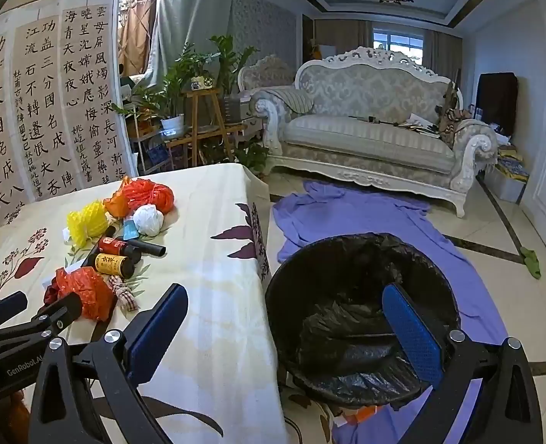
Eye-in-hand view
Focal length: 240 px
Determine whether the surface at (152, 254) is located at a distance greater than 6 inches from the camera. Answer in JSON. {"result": true}
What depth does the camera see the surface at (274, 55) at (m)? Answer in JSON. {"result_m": 3.340}
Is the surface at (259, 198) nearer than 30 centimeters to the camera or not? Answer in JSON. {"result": false}
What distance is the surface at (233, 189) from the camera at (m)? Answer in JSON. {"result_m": 0.387}
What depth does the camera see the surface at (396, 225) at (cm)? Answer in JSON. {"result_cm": 128.4}
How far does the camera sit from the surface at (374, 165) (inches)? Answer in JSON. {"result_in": 59.3}
